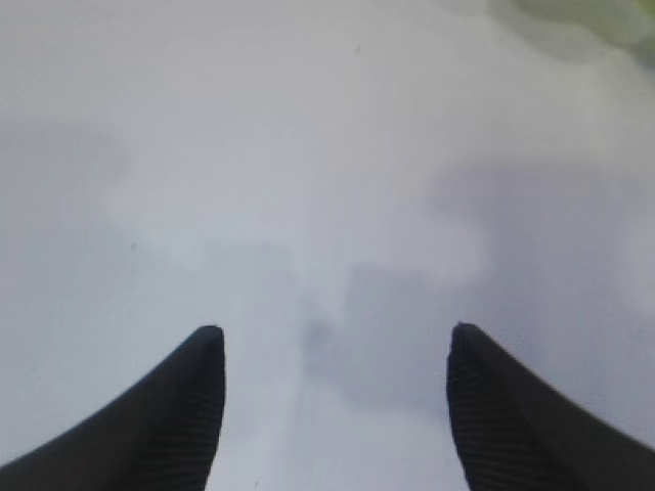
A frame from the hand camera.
**Could you check if the spot at (579, 80) is closer to the camera than 20 cm?**
no

**Need to know the nearer one: the spot at (167, 250) or the spot at (404, 33).**
the spot at (167, 250)

**does the spot at (302, 353) sit further than 10 cm away from the lens**
yes

**I'd like the distance from the camera to the spot at (280, 388). Use cm.**
about 21.3 cm

**Estimate how far from the lens the spot at (352, 23) is. Use cm.**
about 27.6 cm

**Estimate depth: the spot at (642, 46). Use cm.**
about 27.0 cm

**Could you work out the distance between the spot at (579, 80) and the spot at (280, 388)? Use cm.**
about 21.7 cm

